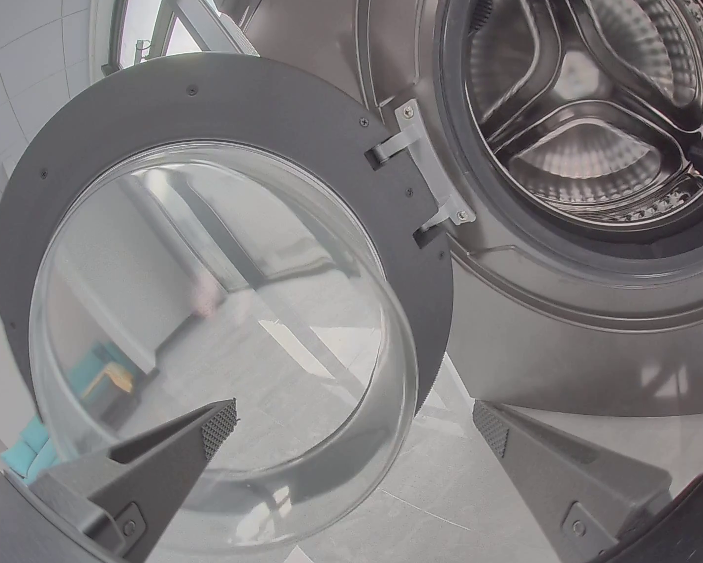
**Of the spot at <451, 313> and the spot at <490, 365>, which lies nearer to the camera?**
the spot at <451, 313>

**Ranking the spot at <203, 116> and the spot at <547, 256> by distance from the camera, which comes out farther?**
the spot at <547, 256>

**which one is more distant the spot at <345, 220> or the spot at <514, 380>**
the spot at <514, 380>

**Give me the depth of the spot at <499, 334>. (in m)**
0.317 m

